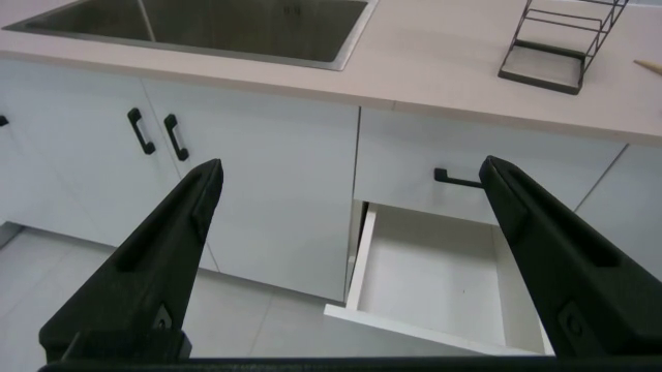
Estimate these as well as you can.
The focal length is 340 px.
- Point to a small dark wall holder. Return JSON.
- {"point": null}
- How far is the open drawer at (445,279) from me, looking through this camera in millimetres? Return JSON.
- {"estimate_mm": 748}
